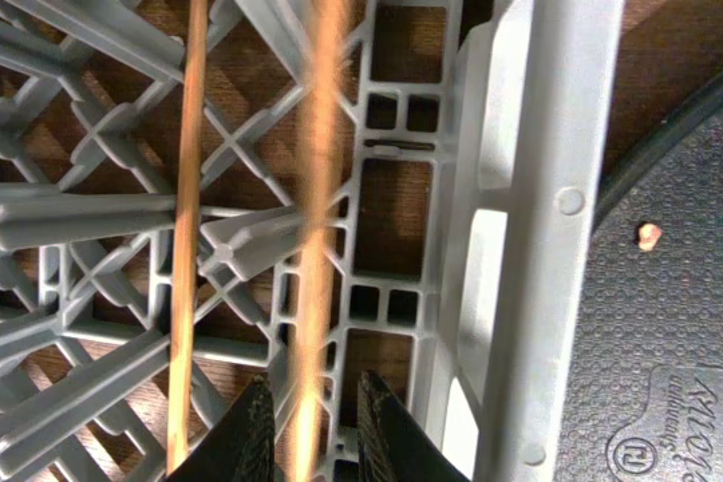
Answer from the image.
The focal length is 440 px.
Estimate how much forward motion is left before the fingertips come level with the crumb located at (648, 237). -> About 0.063m
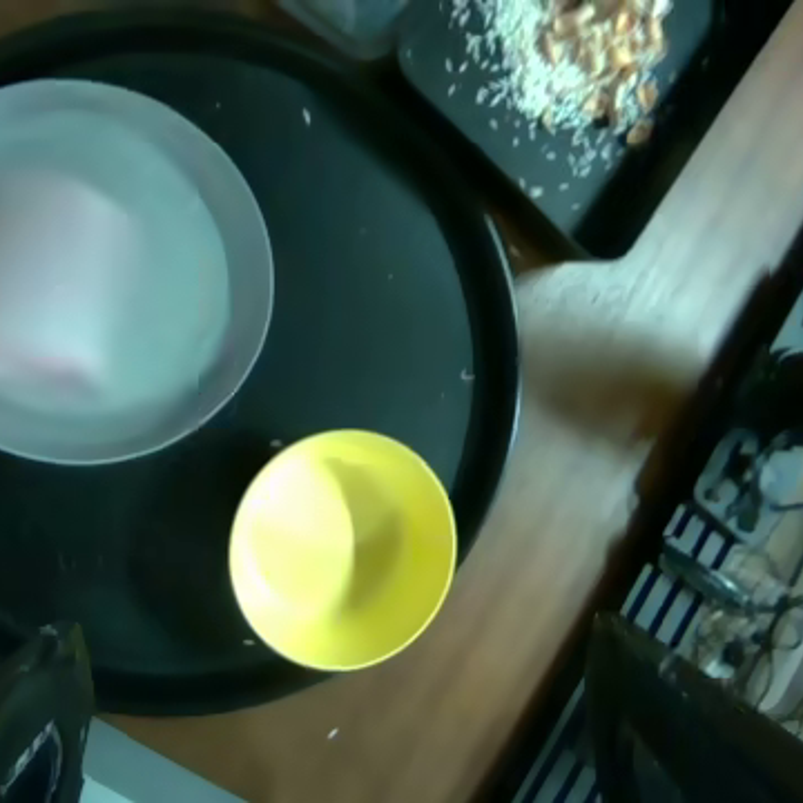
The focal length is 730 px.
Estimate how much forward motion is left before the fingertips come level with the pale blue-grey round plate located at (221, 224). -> About 0.319m
